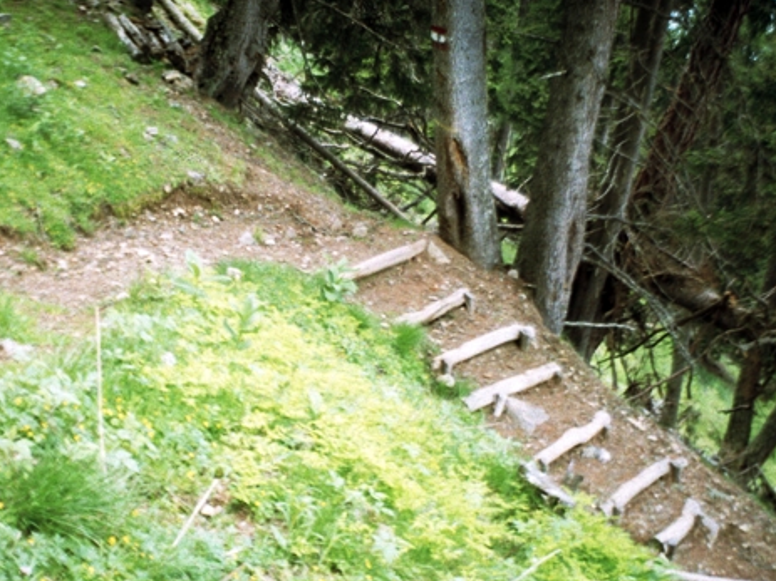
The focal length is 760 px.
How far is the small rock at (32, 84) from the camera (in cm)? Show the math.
Edges: (19, 77), (42, 94)
Physical size ~ 29.1 cm
Size in pixels = sqrt((42 - 19)**2 + (94 - 77)**2) = 29 px
Depth = focal length * physical size / size in pixels = 760 * 29.1 / 29 = 762.6 cm
